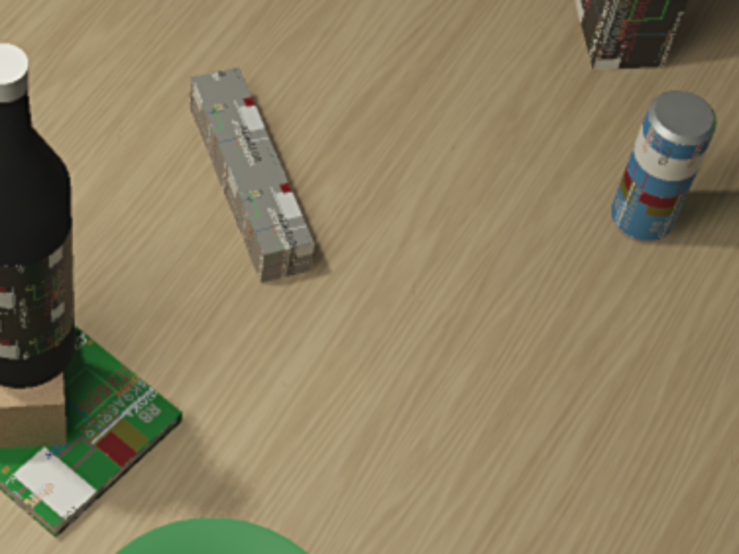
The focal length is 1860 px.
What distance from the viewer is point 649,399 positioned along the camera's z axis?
56.64 inches

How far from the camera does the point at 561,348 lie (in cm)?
145.6

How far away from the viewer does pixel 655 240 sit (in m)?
1.522

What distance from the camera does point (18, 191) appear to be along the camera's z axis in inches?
44.37

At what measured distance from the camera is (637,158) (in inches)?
57.47

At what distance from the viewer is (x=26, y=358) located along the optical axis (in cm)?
126.2

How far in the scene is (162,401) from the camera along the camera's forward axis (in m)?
1.369

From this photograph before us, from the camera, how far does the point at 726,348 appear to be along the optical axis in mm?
1474
